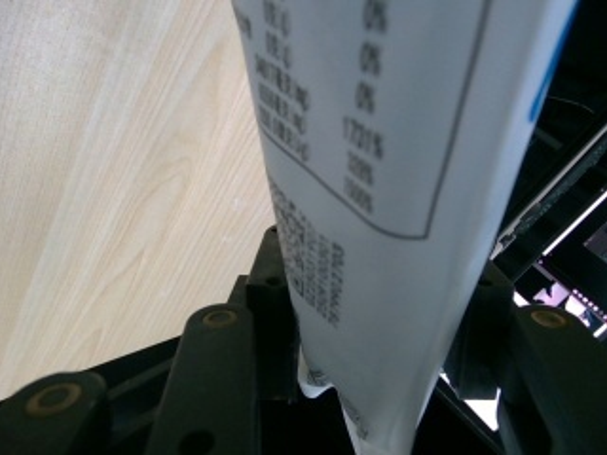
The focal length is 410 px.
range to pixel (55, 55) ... 17.6 cm.
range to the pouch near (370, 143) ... 4.4 cm.
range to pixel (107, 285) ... 30.6 cm.
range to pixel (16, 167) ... 19.8 cm.
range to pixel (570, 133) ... 114.9 cm.
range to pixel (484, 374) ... 8.0 cm.
